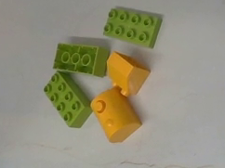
**Question:** Tell me if the outer green brick located at <132, 25> would slide into a 2 centimetres opening without touching the sides. Yes or no?
**Answer:** no

**Question:** How much distance separates the camera from the outer green brick located at <132, 25> in cm? Number only.
**Answer:** 38.5

